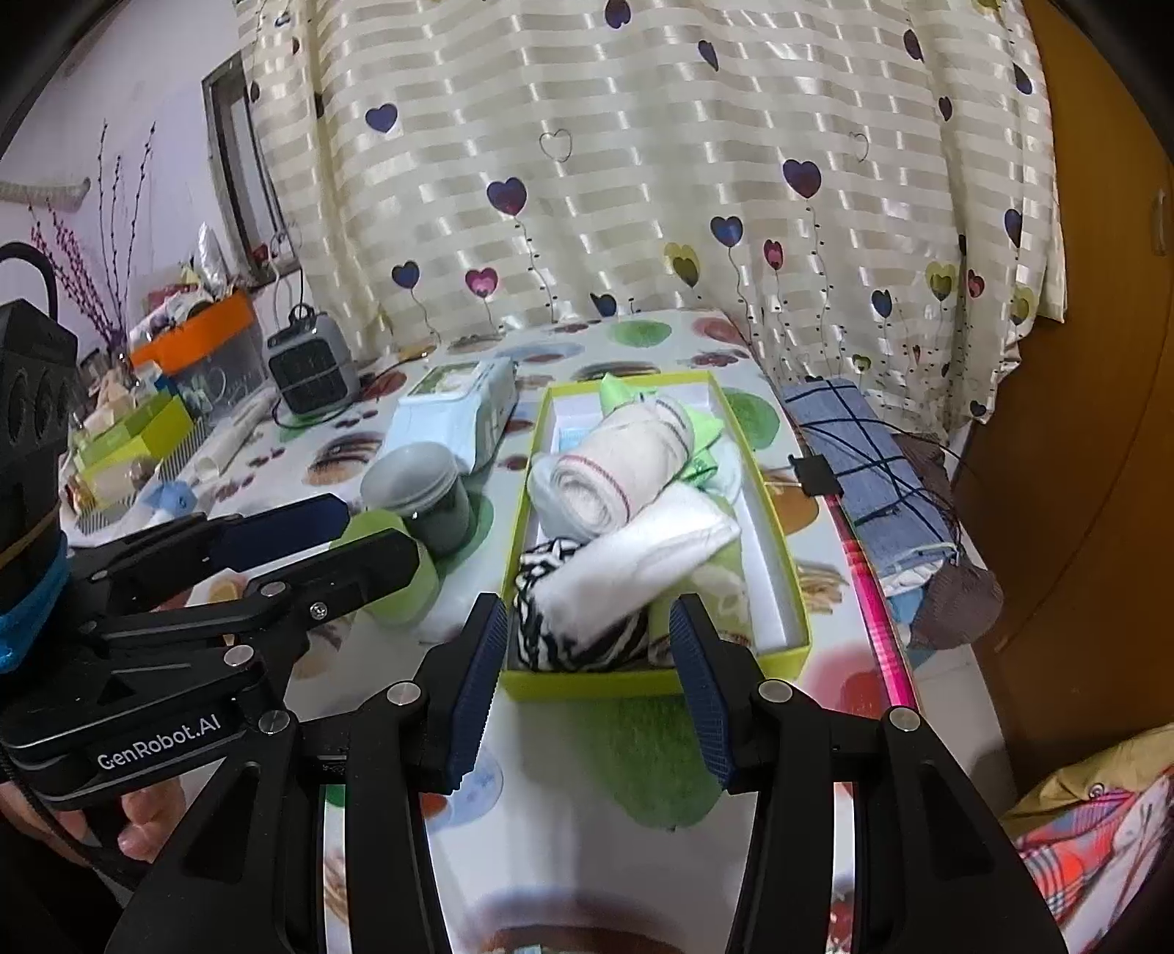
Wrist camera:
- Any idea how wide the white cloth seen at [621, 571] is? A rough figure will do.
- It's about 0.04 m across.
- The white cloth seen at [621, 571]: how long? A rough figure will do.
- Best guess, 0.10 m.
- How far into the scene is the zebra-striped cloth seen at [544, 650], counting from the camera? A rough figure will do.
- I'd estimate 0.20 m.
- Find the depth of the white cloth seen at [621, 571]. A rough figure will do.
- Maybe 0.20 m.
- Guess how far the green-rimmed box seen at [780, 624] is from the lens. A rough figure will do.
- The green-rimmed box seen at [780, 624] sits about 0.22 m away.
